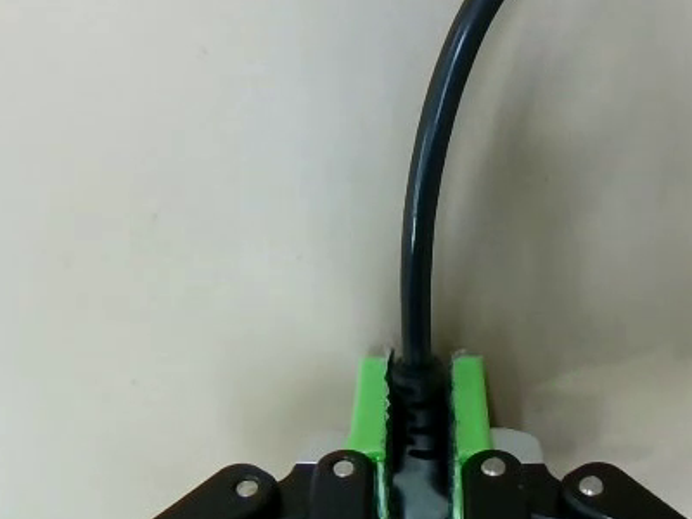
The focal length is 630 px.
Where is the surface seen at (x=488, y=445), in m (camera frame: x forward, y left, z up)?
(0.112, -0.026, -0.035)

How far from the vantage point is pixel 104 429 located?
7.48 inches

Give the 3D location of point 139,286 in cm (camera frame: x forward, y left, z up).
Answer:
(17.3, 5.9, -0.8)

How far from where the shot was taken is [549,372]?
15.4 cm

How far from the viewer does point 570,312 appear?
0.149 meters

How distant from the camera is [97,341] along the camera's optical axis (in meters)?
0.181

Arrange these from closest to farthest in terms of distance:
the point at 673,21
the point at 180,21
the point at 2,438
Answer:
the point at 673,21 → the point at 180,21 → the point at 2,438

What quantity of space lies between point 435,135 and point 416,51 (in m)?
0.031

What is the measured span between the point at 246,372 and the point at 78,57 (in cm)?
10.1

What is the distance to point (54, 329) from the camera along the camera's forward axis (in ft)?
0.604

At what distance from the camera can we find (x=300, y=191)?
0.513 feet

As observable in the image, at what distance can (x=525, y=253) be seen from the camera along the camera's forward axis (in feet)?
0.486

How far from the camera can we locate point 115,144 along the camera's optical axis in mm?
164

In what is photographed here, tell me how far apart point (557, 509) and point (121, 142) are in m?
0.140

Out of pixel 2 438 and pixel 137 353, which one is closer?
pixel 137 353

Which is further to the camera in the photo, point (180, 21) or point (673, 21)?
point (180, 21)

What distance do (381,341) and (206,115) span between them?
0.243 feet

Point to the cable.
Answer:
(435, 146)
